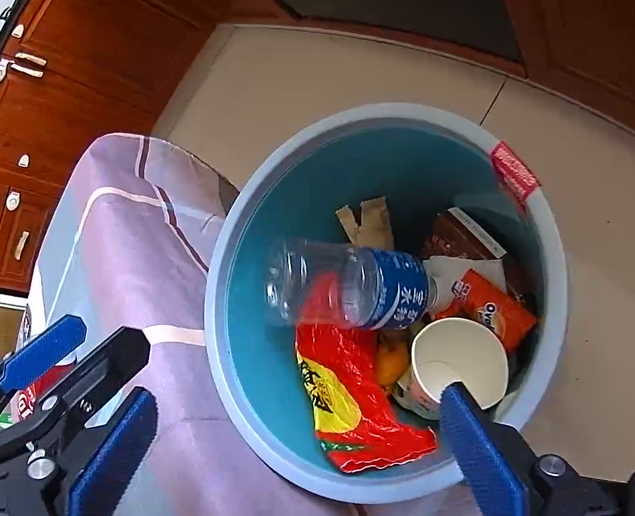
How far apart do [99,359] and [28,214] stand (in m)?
1.33

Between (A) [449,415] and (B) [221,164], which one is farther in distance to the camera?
(B) [221,164]

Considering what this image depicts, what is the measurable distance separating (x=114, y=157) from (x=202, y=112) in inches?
33.50

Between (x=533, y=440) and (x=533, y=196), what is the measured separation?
486 millimetres

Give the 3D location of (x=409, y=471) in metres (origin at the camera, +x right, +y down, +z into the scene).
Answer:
(0.050, 0.112, 0.173)

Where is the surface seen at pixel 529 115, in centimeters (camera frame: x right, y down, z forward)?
(37.5, -25.9, 56.0)

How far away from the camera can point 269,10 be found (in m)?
0.83

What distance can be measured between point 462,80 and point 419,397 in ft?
2.12

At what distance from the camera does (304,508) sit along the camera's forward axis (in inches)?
7.30

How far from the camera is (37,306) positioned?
0.45 meters

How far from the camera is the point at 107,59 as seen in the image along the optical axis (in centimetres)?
97.6

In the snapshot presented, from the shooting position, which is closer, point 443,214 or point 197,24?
point 443,214

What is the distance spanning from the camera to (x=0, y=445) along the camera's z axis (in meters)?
0.07

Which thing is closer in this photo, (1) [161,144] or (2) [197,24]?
(1) [161,144]

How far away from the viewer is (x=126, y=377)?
0.407 ft

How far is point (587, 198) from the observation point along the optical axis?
0.48m

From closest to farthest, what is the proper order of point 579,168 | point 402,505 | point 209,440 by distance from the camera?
point 209,440, point 402,505, point 579,168

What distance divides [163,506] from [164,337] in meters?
0.11

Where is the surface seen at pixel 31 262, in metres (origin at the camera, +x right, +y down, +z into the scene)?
(-1.072, -0.004, 1.126)

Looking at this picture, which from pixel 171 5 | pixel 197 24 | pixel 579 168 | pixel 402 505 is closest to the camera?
pixel 402 505

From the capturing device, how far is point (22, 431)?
0.254 ft

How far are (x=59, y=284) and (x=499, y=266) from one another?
464 millimetres

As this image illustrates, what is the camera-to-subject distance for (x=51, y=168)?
103.3cm
